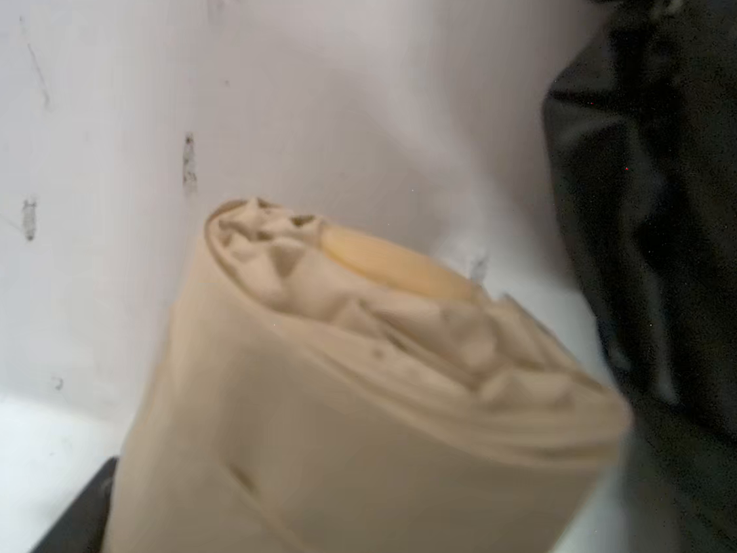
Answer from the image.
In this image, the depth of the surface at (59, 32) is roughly 7.6 centimetres.
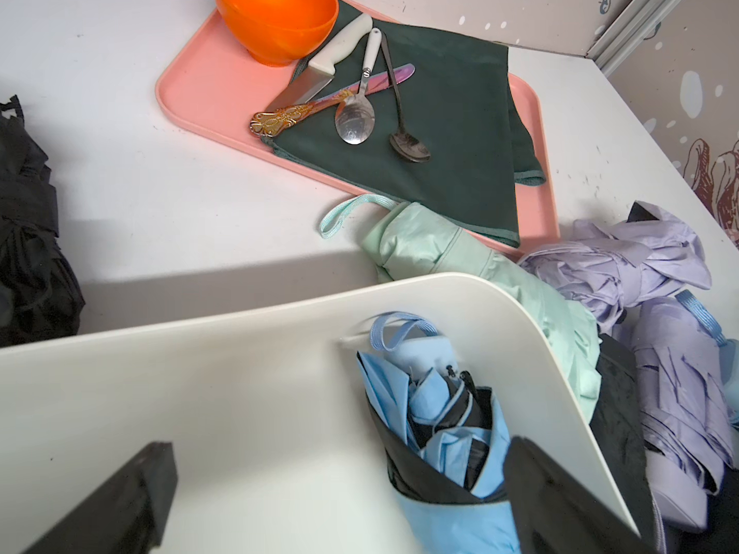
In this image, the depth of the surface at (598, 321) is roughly 27.4 centimetres.
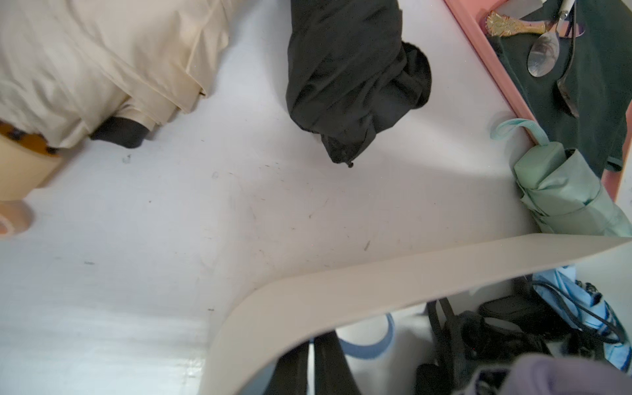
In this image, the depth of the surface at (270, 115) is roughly 14.6 centimetres.
